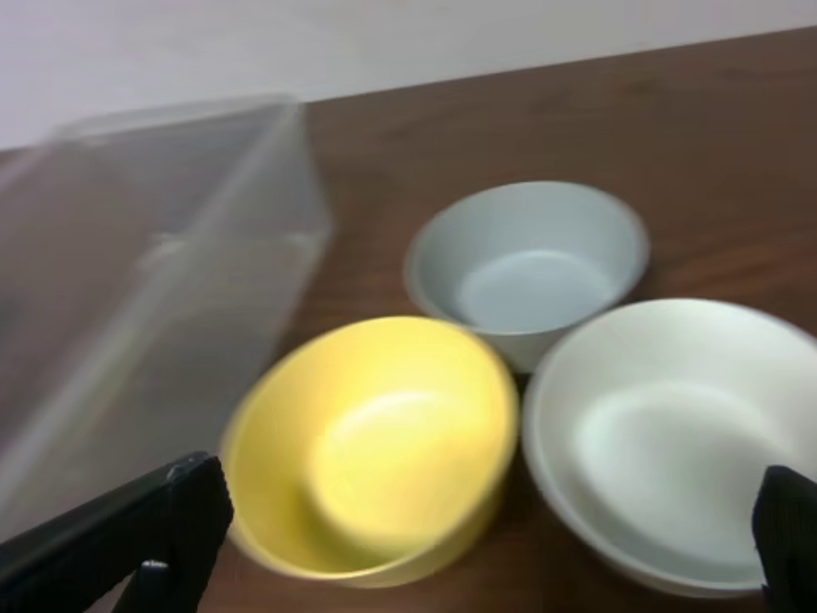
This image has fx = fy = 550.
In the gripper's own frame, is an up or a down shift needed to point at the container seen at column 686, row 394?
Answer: down
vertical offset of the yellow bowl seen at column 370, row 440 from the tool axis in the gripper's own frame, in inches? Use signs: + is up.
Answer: -4.0
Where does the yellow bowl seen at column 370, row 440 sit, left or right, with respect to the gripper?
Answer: left
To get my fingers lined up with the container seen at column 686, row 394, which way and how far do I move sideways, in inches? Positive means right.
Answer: 3.6
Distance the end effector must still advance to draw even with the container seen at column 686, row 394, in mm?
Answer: 141
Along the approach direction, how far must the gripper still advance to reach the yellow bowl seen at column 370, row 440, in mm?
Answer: 146
